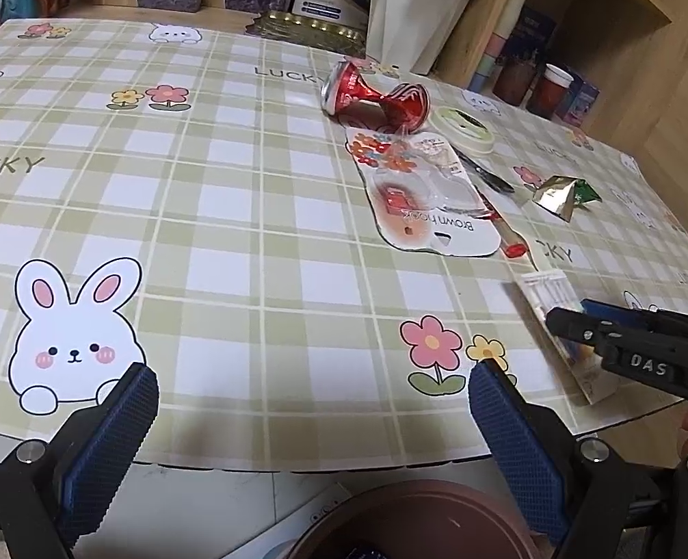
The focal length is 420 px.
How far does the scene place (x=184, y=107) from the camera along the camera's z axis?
33.6cm

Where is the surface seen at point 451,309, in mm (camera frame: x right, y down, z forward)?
(71, 20, 272)

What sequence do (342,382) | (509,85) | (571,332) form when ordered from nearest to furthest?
(342,382)
(571,332)
(509,85)

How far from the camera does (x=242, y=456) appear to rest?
17.0cm

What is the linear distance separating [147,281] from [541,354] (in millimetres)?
258

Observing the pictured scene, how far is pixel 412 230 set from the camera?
0.306 m

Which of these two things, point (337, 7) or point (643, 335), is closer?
point (643, 335)

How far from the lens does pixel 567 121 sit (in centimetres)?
84.9

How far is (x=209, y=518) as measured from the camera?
0.545 metres

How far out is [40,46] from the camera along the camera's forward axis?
1.158 feet

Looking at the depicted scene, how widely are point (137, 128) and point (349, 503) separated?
1.161 ft

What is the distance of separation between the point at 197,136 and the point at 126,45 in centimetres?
23.4

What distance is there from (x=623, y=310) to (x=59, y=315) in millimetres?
354

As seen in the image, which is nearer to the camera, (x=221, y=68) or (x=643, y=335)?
(x=643, y=335)

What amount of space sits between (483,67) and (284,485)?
805mm

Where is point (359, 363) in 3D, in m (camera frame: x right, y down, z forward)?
(0.009, 0.045, 0.222)

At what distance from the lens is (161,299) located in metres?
0.208

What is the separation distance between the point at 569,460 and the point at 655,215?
0.745 meters

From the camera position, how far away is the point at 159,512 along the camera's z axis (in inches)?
20.59

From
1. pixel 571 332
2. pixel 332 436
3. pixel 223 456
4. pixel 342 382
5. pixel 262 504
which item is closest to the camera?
pixel 223 456

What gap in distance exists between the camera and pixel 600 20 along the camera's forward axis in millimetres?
743

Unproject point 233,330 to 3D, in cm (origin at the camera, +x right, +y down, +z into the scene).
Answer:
(-5.6, 2.7, 21.1)

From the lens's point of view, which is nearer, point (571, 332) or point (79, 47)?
point (571, 332)
